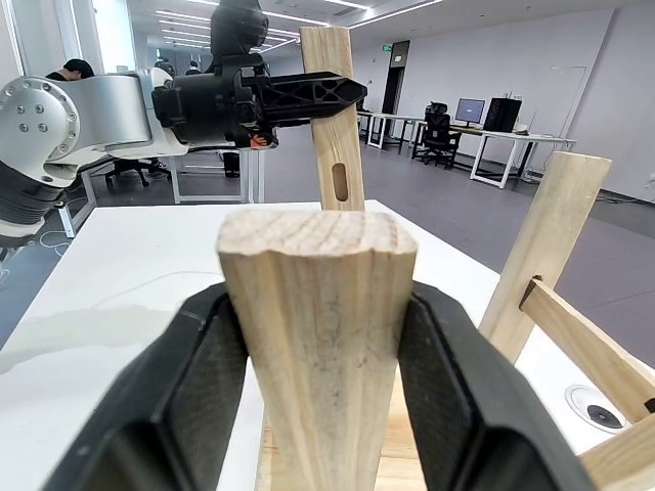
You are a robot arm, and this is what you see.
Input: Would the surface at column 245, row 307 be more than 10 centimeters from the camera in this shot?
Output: no
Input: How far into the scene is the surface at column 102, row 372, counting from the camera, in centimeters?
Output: 30.2 centimeters
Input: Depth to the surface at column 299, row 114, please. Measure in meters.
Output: 0.213 meters
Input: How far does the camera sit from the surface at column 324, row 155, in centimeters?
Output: 21.2 centimeters
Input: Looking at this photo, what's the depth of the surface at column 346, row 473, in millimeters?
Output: 112 millimeters
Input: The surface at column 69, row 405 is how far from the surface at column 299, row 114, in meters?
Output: 0.310 meters
